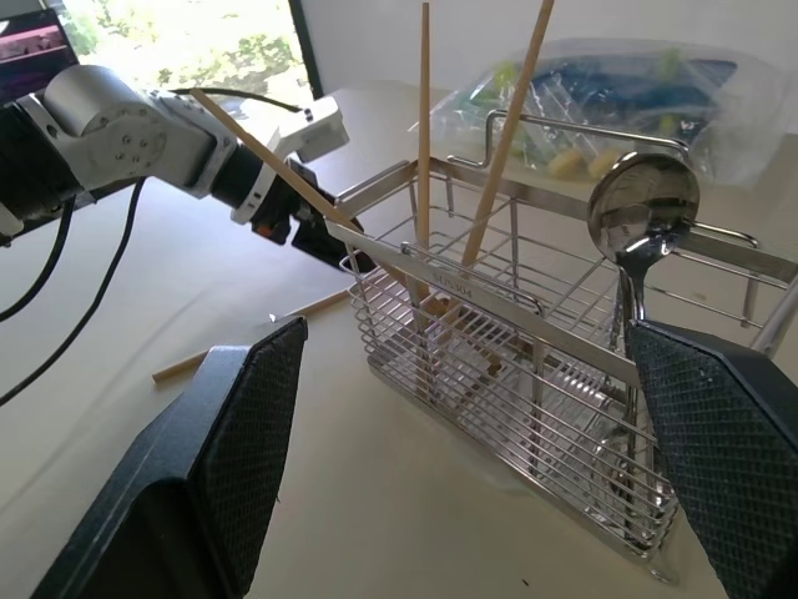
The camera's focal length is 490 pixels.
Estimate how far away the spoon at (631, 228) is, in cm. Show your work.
Real span ≈ 3.9 cm
Endpoints: (588, 205), (672, 249)
Apparent span = √((672 - 588)² + (249 - 205)²) = 95 px
Distance from the camera = focal length · real span / apparent span = 490 · 3.9 / 95 = 20.1 cm
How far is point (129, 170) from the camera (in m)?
0.320
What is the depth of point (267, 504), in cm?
7.6
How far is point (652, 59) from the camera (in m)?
0.576
